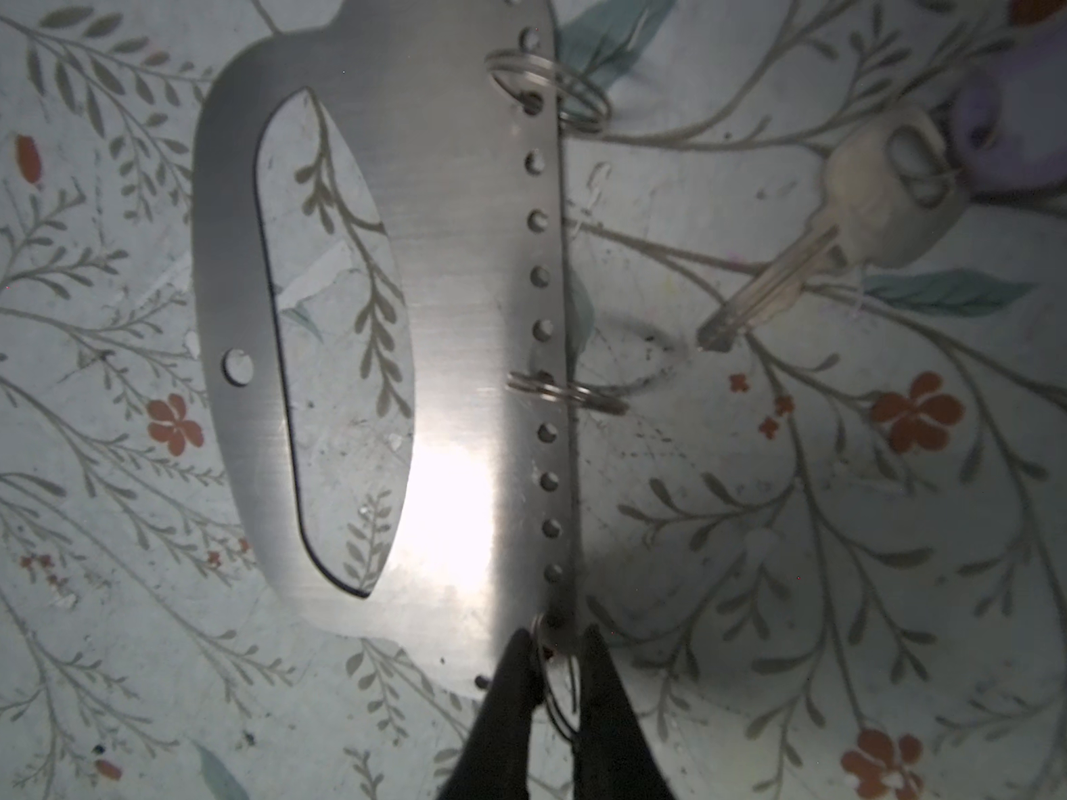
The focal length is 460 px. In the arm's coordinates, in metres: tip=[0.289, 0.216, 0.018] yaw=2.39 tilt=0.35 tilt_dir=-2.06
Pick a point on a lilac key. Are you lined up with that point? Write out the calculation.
Lilac key: pixel (1032, 116)
Where the gripper would land: (566, 628)
Error right in the picture ≈ 0.079 m
Error up in the picture ≈ 0.097 m
Picture right, in the arm's axes = (cos(yaw), sin(yaw)) = (cos(2.39), sin(2.39)) = (-0.731, 0.683)
Picture up, in the arm's axes = (-sin(yaw), cos(yaw)) = (-0.683, -0.731)
Move = error right × picture right + error up × picture up = 0.079 × (-0.731, 0.683) + 0.097 × (-0.683, -0.731) = (-0.124, -0.017) m
New position = tip + move = (0.289, 0.216) + (-0.124, -0.017) = (0.165, 0.199) m
Length of the move = √((-0.124)² + (-0.017)²) = 0.125 m
Lined up (within 0.02 m)? 0.125 ≥ 0.02, so no
